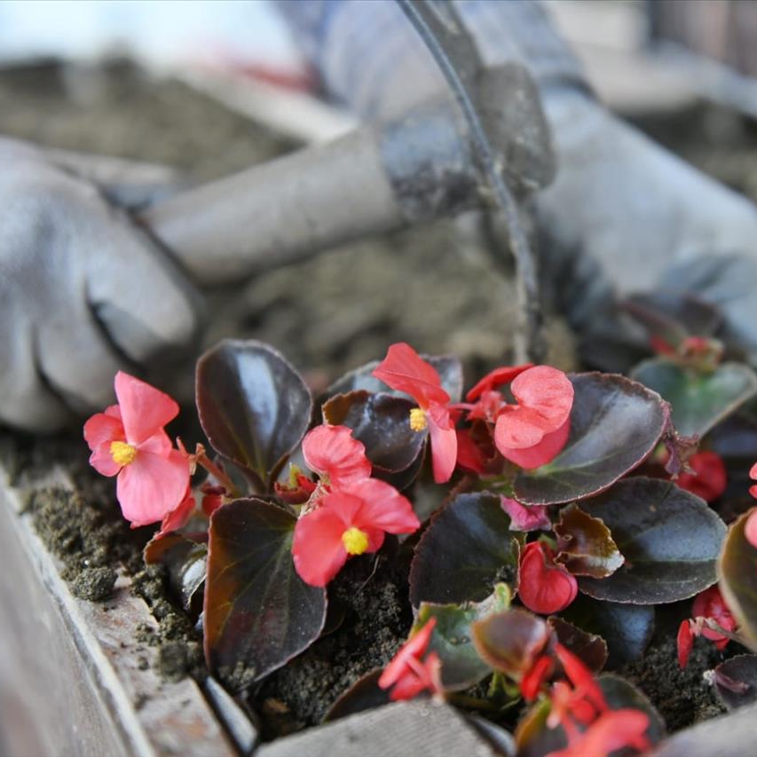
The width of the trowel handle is 31 mm.
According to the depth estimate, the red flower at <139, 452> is 401 mm from the camera.
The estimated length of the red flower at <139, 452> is 40 mm.
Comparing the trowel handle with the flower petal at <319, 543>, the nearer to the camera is the flower petal.
